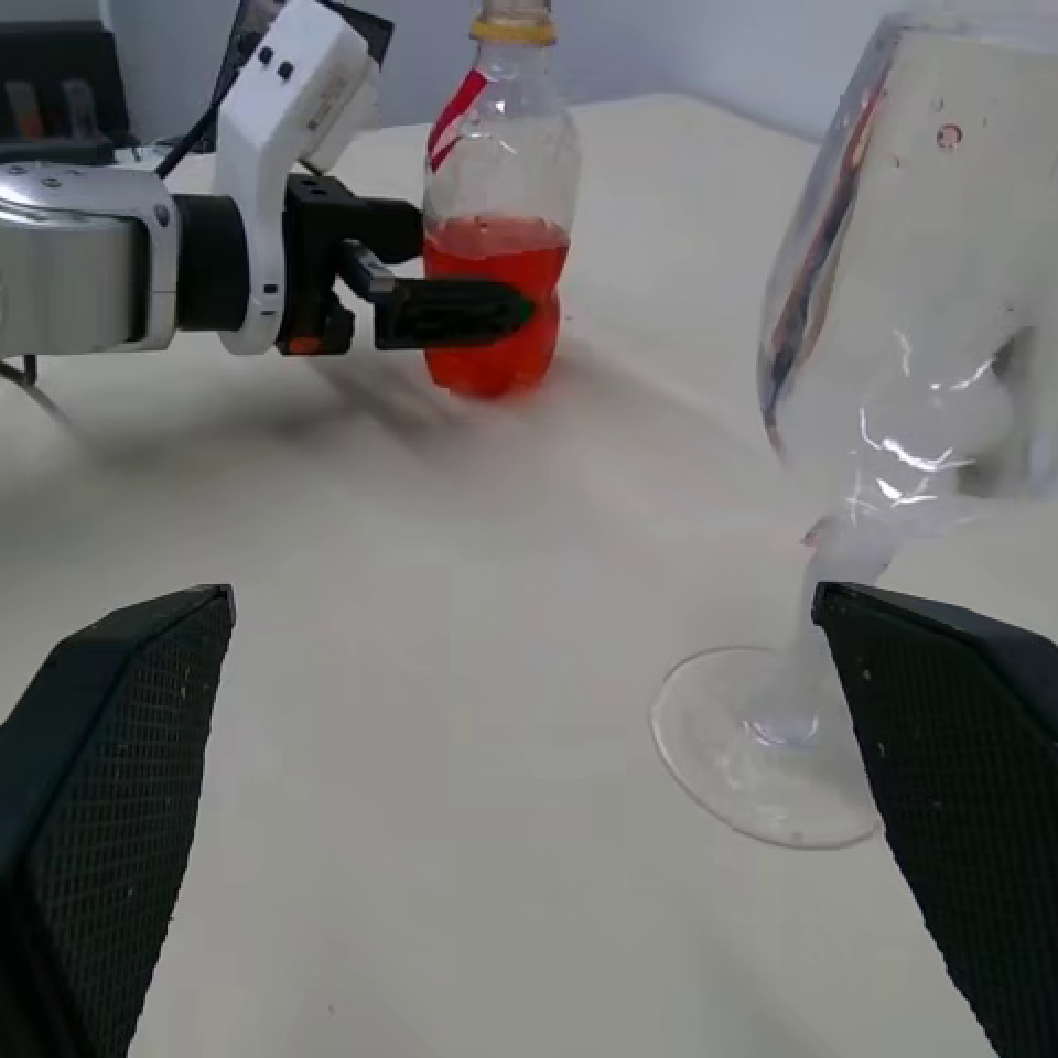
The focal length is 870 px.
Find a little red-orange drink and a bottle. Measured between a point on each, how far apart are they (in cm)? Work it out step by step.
Little red-orange drink: at (521, 252), depth ≈ 33.4 cm
Bottle: at (501, 159), depth ≈ 31.4 cm
Offset across the image ≈ 2.9 cm
Depth offset = 33.4 - 31.4 = 2.0 cm
Straight-line distance = √(offset across the image² + depth offset²) = √(2.9² + 2.0²) = 3.5 cm
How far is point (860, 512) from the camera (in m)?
0.174
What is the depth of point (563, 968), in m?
0.194
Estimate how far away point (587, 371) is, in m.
0.398
